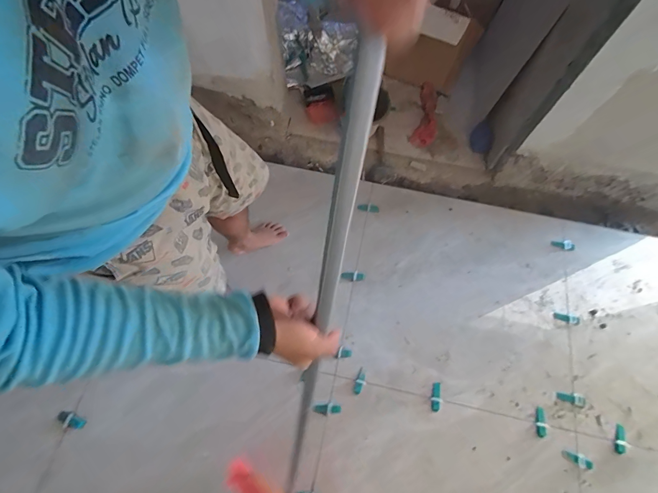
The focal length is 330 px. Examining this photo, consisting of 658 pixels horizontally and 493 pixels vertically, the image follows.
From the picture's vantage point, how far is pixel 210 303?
1.163 feet

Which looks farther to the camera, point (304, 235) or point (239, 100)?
point (304, 235)

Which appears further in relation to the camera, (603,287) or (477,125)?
(477,125)

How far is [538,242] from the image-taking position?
1272 millimetres

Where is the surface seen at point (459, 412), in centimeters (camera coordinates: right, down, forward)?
(41.4, 52.7, 106.4)

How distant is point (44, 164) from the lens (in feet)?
0.69

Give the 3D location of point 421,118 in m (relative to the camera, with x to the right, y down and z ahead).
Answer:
(0.414, -0.574, 1.499)

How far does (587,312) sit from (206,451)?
4.451 ft

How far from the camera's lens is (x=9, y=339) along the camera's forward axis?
0.26 m

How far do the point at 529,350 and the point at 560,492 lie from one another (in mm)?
399

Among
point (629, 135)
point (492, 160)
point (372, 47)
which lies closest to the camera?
point (372, 47)

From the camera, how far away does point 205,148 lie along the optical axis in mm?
588

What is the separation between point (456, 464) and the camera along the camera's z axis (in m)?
1.00

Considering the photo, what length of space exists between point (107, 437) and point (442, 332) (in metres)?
1.12

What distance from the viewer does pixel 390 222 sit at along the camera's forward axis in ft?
4.35

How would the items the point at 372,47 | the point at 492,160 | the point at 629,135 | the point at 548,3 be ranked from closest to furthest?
the point at 372,47
the point at 629,135
the point at 548,3
the point at 492,160

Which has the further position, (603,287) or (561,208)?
(561,208)

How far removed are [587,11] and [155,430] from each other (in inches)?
69.71

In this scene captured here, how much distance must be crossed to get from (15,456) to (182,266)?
1.21 meters

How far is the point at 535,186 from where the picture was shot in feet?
4.49

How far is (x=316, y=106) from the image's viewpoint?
1.53 m

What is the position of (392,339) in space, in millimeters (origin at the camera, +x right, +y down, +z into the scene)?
(218, 322, 1155)

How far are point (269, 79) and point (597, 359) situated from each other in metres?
1.46
